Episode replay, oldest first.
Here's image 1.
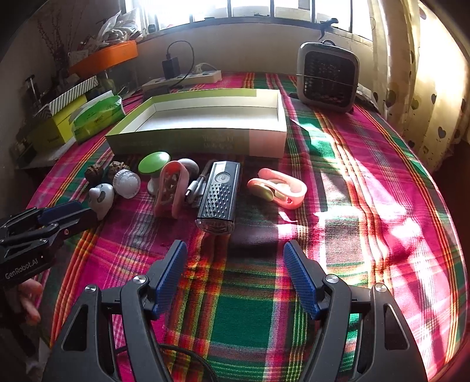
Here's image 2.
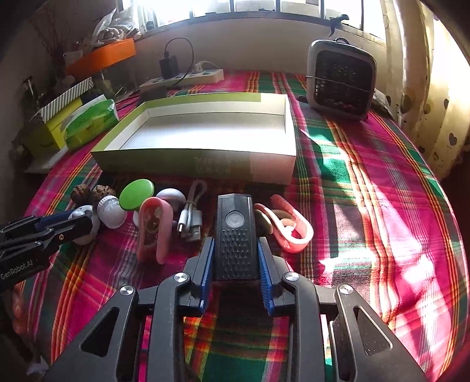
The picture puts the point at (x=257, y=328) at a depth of 9.1 centimetres.
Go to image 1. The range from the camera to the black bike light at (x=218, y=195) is 13.2 centimetres.
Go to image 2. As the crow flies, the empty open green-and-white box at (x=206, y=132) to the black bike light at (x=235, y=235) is 16.4 centimetres.
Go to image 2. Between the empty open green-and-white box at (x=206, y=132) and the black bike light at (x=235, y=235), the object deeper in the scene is the empty open green-and-white box.
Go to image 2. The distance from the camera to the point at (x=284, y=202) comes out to 13.6 centimetres.
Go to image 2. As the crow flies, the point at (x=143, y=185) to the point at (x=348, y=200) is 18.4 centimetres.
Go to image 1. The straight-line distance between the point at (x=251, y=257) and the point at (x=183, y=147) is 14.5 centimetres.
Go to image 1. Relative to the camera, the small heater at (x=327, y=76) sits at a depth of 23.4 centimetres.
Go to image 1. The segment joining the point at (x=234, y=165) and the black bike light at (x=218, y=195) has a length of 3.2 centimetres.
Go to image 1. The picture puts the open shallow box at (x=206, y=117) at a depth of 26.7 centimetres.
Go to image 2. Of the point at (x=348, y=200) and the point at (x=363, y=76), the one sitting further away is the point at (x=363, y=76).
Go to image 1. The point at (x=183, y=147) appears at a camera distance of 20.0 centimetres.
